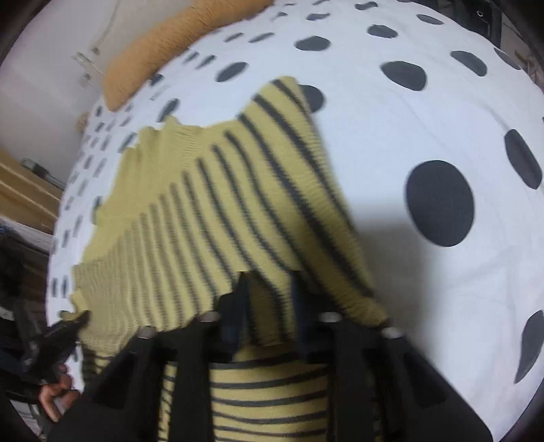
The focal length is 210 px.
Tell me the distance from the viewpoint to the surface at [103, 295]. 192 mm.
Checking: how far is the surface at [420, 240] from my camera right now? 104 mm.
Figure out whether the surface at [186, 175] or the surface at [122, 356] is nearer the camera. The surface at [122, 356].
